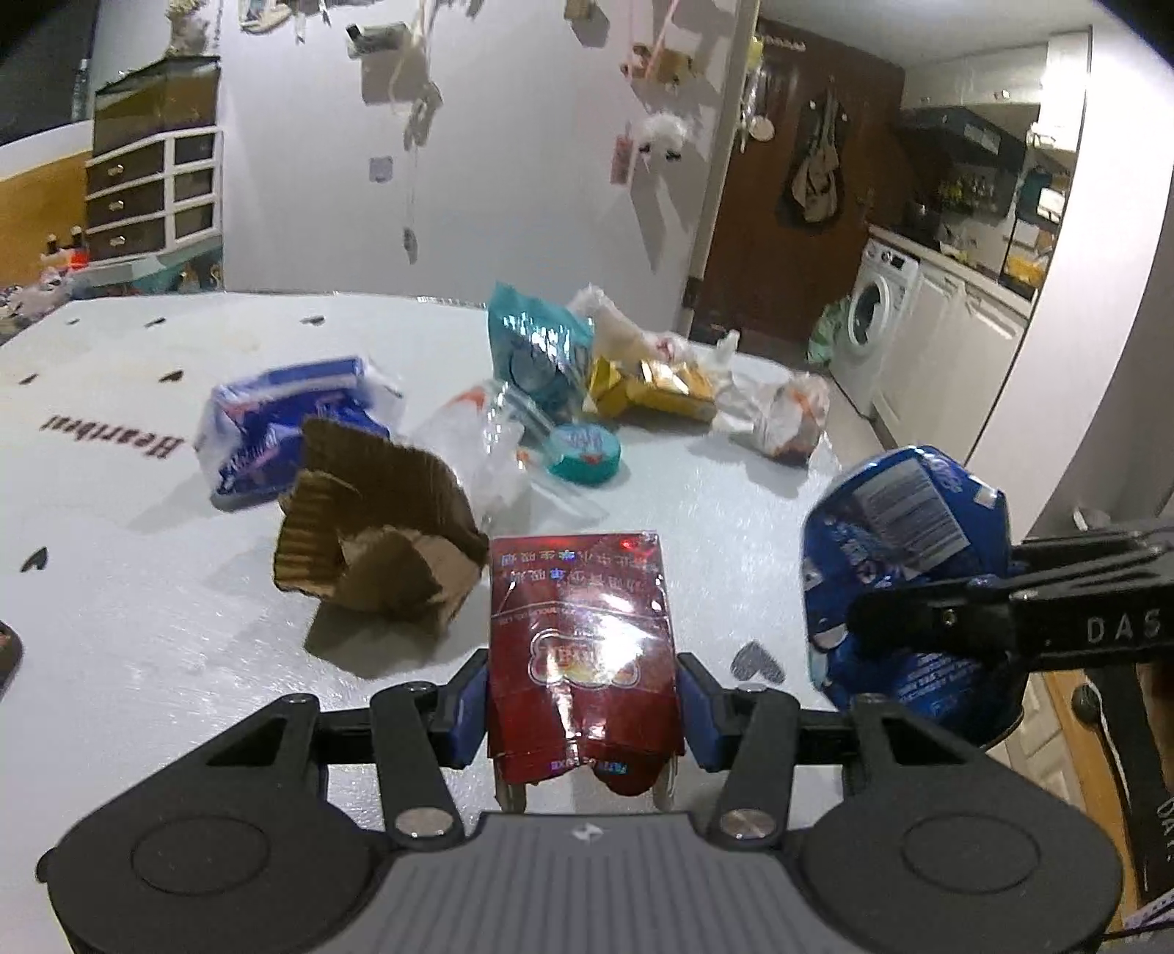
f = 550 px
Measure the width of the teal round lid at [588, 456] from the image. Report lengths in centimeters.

Close to 4.6 cm.

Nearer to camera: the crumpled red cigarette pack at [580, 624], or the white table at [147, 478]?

The crumpled red cigarette pack is in front.

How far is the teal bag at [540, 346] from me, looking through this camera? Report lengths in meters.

Estimated at 0.343 m.

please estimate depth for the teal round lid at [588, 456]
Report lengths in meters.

I'd estimate 0.336 m.

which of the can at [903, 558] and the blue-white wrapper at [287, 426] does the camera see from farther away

That would be the blue-white wrapper.

